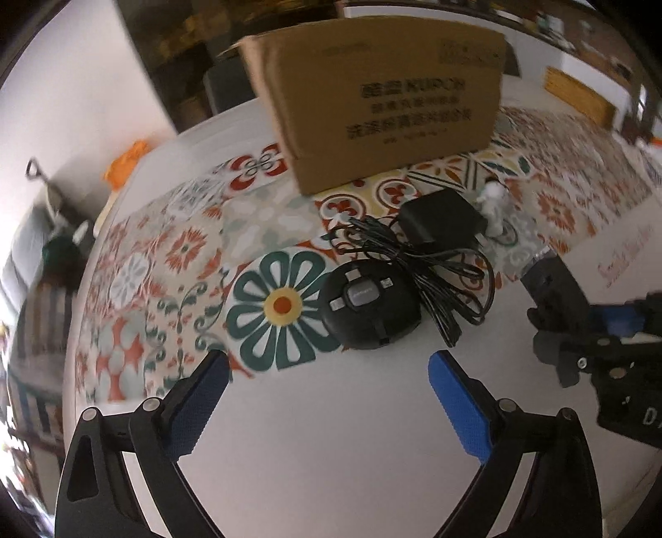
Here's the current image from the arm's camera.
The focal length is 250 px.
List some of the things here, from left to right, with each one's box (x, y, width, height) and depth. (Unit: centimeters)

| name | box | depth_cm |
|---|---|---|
| black chair | [203, 54, 53, 61] | 61.2 |
| black coiled cable | [330, 216, 165, 131] | 16.0 |
| black power adapter | [398, 188, 89, 65] | 15.1 |
| white figurine | [476, 180, 32, 58] | 16.1 |

